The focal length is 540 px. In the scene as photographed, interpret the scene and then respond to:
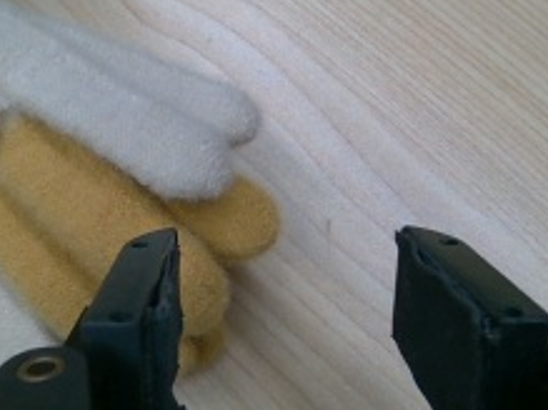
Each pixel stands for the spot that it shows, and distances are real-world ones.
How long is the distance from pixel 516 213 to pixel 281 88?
83mm

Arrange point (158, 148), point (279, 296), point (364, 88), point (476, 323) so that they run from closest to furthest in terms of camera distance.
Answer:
point (476, 323), point (158, 148), point (279, 296), point (364, 88)

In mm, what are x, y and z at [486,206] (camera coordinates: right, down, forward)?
(65, 1, 171)

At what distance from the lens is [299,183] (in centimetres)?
16.9

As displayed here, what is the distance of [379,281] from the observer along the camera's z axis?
0.161 m

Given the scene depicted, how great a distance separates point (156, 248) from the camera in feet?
0.306

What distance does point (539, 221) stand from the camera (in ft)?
0.558

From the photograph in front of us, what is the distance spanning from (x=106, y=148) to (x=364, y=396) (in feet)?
0.315

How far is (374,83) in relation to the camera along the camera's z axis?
0.599 ft

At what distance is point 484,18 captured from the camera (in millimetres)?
193

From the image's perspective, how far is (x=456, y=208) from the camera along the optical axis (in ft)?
0.557

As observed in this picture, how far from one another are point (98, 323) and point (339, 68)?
0.137m

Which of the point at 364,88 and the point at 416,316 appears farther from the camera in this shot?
the point at 364,88

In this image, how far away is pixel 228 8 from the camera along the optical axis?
189 millimetres

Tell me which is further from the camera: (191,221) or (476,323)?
(191,221)

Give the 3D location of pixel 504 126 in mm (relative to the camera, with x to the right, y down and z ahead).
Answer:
(73, -25, 180)

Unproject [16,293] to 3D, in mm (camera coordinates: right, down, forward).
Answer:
(-68, 23, 138)

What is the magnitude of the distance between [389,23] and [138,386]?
0.158m

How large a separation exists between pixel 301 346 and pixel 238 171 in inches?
2.22

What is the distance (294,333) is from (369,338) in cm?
2.1

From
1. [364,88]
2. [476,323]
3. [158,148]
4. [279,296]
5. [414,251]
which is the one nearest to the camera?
[476,323]

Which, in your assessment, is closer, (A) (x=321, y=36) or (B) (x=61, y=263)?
(B) (x=61, y=263)

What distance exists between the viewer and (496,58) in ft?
0.618
